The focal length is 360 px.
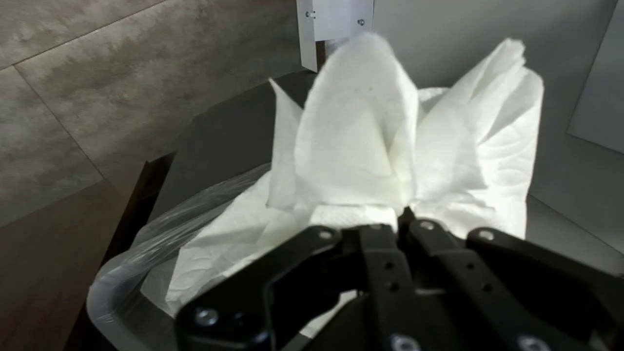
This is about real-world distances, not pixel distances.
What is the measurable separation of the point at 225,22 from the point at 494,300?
781 millimetres

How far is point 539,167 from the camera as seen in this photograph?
28.2 centimetres

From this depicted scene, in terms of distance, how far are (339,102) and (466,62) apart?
25.5 cm

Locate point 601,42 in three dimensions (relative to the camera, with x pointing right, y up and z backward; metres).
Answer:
(0.176, 0.083, -0.221)

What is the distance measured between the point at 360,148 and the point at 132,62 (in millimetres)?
742

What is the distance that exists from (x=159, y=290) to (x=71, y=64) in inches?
22.99

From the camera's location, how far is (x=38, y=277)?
46.6 cm

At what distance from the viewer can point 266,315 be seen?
0.286 ft

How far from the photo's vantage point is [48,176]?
2.586 ft

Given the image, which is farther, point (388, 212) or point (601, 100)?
point (601, 100)

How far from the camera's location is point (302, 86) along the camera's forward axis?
0.626 metres

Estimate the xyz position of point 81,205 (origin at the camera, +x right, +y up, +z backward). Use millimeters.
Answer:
(-417, -52, -638)

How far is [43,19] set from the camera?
659 millimetres

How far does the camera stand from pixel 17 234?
62.2 cm

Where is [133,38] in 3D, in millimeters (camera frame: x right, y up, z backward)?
(-361, 274, -712)

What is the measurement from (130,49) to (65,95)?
163 mm

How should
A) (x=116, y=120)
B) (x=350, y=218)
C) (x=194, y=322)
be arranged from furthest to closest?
(x=116, y=120) > (x=350, y=218) > (x=194, y=322)

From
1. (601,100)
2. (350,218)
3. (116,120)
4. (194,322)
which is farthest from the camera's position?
(116,120)

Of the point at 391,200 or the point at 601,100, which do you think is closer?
the point at 391,200

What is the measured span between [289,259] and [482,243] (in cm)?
6.3

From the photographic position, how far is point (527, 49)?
10.76 inches

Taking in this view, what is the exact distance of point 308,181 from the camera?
14.5 centimetres

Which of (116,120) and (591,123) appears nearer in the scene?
(591,123)
